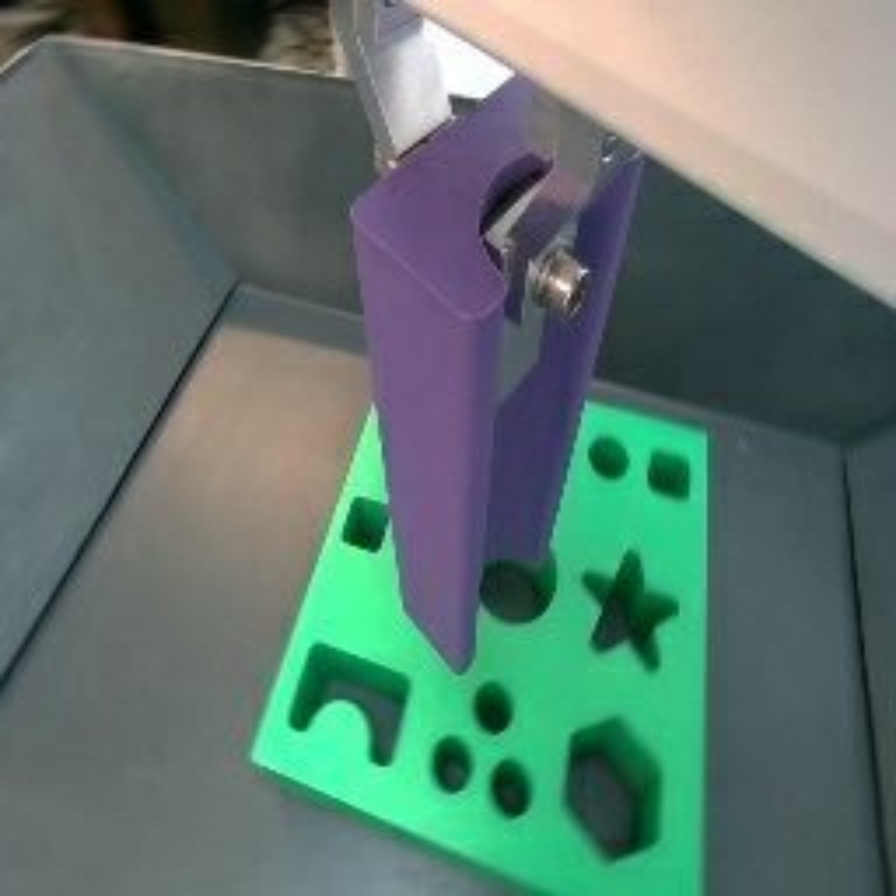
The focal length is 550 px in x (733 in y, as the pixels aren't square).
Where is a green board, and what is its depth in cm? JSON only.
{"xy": [568, 729], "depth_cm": 28.9}
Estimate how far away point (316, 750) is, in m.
0.291
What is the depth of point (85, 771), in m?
0.338
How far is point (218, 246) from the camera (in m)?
0.514
